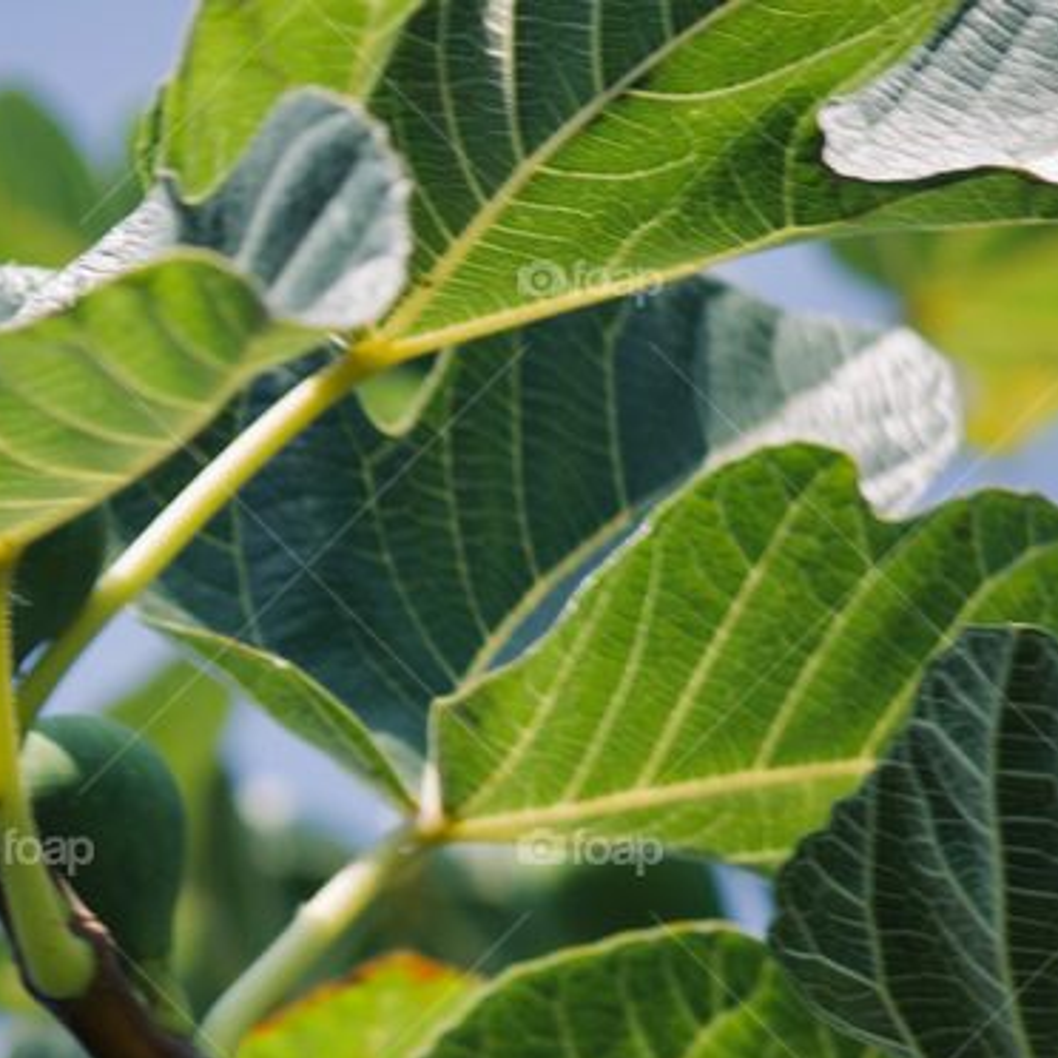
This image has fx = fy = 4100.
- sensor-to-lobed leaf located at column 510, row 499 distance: 62.3 centimetres
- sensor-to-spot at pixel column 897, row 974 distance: 52.1 centimetres
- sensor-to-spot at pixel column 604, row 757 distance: 56.8 centimetres
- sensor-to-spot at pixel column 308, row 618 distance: 61.9 centimetres
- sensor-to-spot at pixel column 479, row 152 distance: 49.8 centimetres
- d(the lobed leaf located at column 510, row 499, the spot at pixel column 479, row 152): 12.9 centimetres
